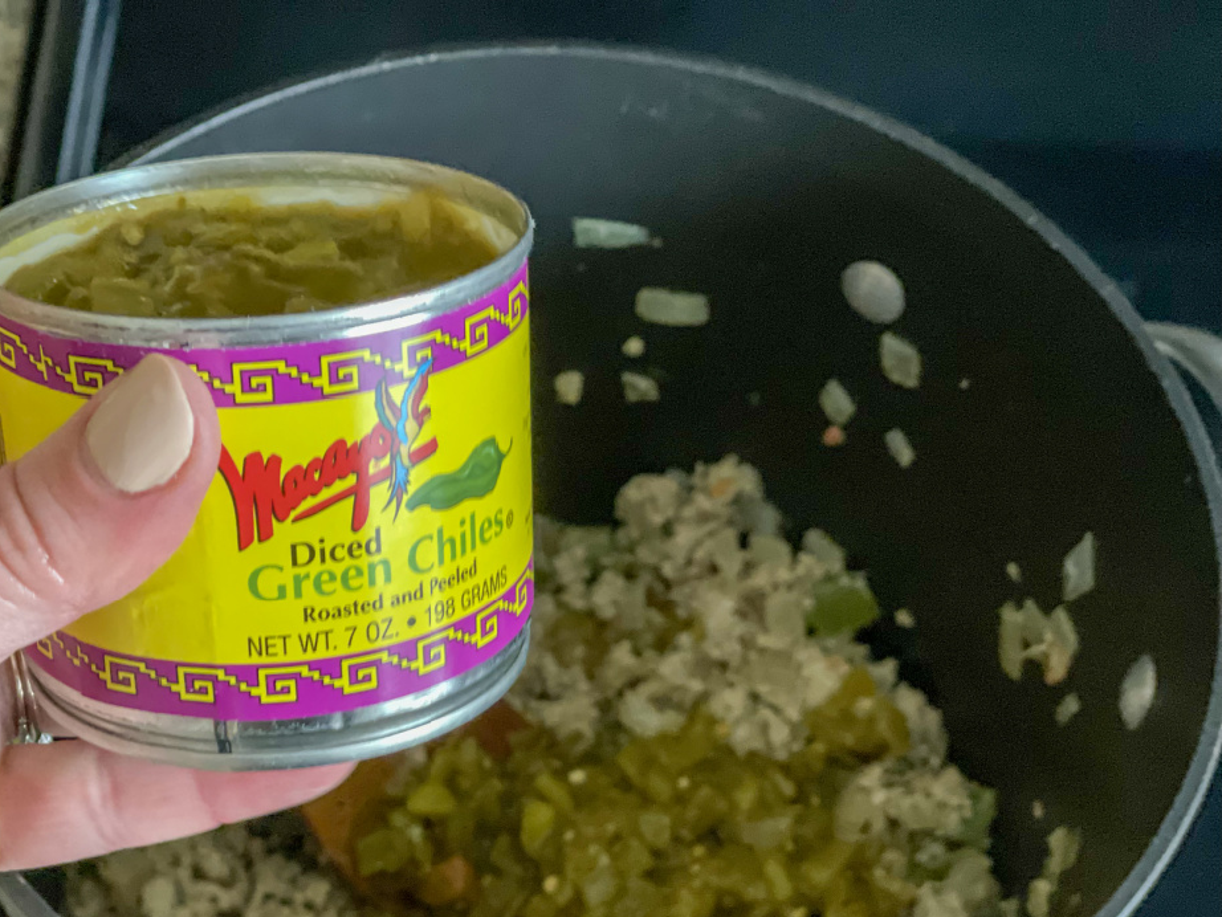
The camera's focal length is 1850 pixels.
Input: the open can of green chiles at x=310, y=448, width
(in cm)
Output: It measures about 7.7 centimeters.
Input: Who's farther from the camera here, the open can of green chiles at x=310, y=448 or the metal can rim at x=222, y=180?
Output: The metal can rim is the more distant one.
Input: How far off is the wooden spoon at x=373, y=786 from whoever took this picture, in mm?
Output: Somewhere near 374 millimeters.
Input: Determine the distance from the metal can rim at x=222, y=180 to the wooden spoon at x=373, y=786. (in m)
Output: Looks like 0.149 meters.
